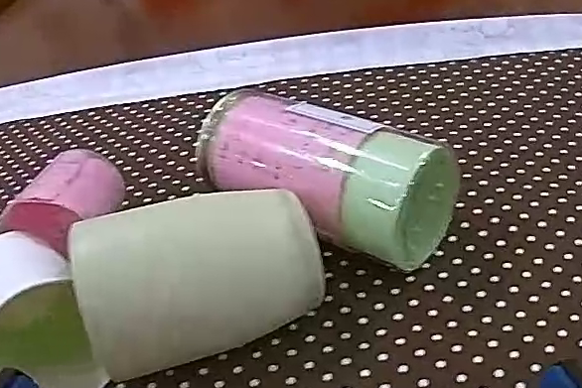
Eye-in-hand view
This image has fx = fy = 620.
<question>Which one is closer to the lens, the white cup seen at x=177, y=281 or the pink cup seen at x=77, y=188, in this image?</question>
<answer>The closer one is the white cup.</answer>
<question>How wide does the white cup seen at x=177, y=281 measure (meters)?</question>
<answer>Probably around 0.073 meters.</answer>
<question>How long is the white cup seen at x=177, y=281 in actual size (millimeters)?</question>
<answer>Estimated 108 millimeters.</answer>
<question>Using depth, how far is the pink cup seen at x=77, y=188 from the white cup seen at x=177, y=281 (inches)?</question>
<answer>Looks like 4.5 inches.</answer>
